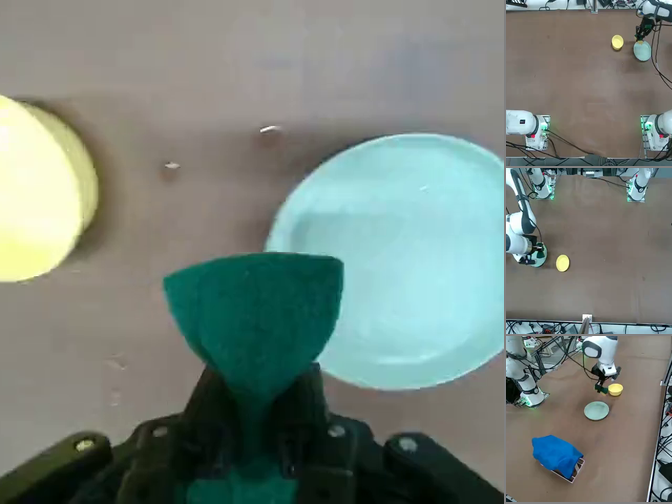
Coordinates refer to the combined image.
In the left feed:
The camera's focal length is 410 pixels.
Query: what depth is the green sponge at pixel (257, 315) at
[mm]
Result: Its depth is about 128 mm.
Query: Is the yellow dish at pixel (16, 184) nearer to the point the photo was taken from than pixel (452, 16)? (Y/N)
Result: N.
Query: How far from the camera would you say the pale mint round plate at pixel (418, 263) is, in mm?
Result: About 273 mm.
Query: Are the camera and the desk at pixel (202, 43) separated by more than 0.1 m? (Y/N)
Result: Y.
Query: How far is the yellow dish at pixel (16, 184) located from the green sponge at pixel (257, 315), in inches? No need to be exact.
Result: I get 10 in.
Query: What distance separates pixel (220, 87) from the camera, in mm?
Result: 259 mm or so.
